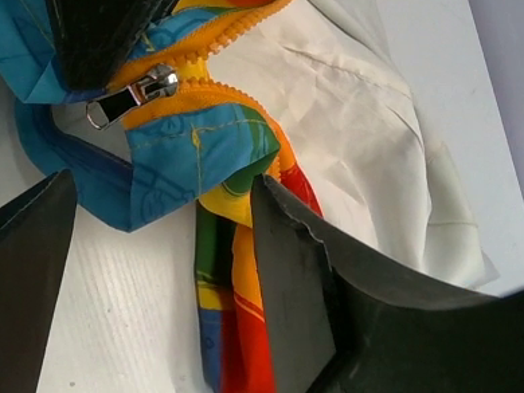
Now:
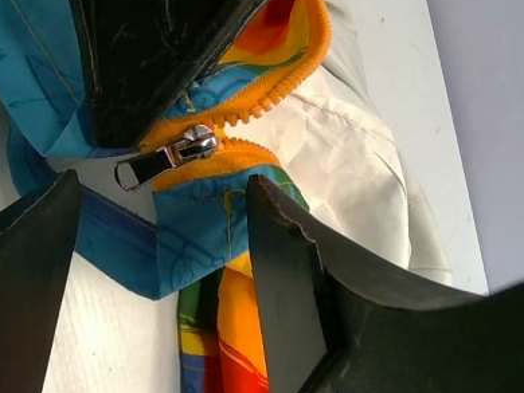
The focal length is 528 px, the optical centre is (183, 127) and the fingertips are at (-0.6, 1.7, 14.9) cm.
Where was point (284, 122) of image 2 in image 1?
[292, 81]
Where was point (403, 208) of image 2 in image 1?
[420, 162]
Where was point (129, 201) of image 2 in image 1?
[106, 142]
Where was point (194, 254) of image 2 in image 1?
[164, 186]
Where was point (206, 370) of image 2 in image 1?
[223, 324]
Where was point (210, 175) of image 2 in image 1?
[178, 112]
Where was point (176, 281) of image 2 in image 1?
[146, 212]
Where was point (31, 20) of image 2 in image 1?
out of view
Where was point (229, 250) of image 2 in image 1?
[199, 183]
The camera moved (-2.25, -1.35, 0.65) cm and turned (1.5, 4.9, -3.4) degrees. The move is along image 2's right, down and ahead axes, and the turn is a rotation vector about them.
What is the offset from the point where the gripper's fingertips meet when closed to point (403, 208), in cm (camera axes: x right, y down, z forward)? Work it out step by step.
In image 1: (420, 162)
Lens distortion: small
With the camera's turn undone = (420, 162) rotated by (-1.5, -4.9, 3.4) degrees = (365, 187)
Shift in x = 365 - 403 = -38 px
Pixels from centre = 365 - 183 = 182 px
Depth = (focal length × move right - pixels from centre × move ahead) / shift = (528 × (-2.25) - 182 × 0.65) / (-38) = (-1188 - 118.3) / (-38) = -1306.3 / (-38) = 34.4 cm
Right of the camera = (x - centre x) × depth / focal length = (403 - 183) × 34.4 / 528 = 14.3 cm
Down from the camera = (y - centre y) × depth / focal length = (208 - 127) × 34.4 / 528 = 5.3 cm
Offset = (right, down, depth) - fingertips = (14.3, 5.3, 34.4) - (-0.6, 1.7, 14.9) = (14.9, 3.6, 19.5) cm
Would the fingertips close on that exact spot? no
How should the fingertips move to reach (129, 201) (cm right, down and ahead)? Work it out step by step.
In image 1: (106, 142)
Lens distortion: small
With the camera's turn undone = (106, 142) rotated by (-1.5, -4.9, 3.4) degrees = (58, 150)
Shift in x = 58 - 129 = -71 px
Pixels from centre = 58 - 183 = -125 px
Depth = (focal length × move right - pixels from centre × move ahead) / shift = (528 × (-2.25) - (-125) × 0.65) / (-71) = (-1188 - (-81.25)) / (-71) = -1106.75 / (-71) = 15.6 cm
Right of the camera = (x - centre x) × depth / focal length = (129 - 183) × 15.6 / 528 = -1.6 cm
Down from the camera = (y - centre y) × depth / focal length = (201 - 127) × 15.6 / 528 = 2.2 cm
Offset = (right, down, depth) - fingertips = (-1.6, 2.2, 15.6) - (-0.6, 1.7, 14.9) = (-1.0, 0.5, 0.7) cm
Would the fingertips close on that exact spot? yes
